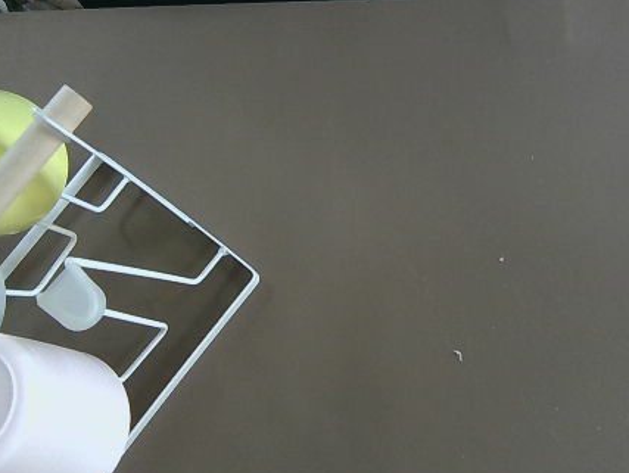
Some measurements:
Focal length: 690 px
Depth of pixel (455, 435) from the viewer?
39.5 centimeters
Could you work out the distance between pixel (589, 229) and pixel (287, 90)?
20.8 centimeters
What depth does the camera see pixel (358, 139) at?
43.3 centimeters
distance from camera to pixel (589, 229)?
41.0 centimeters
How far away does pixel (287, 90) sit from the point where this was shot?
44.3 centimeters
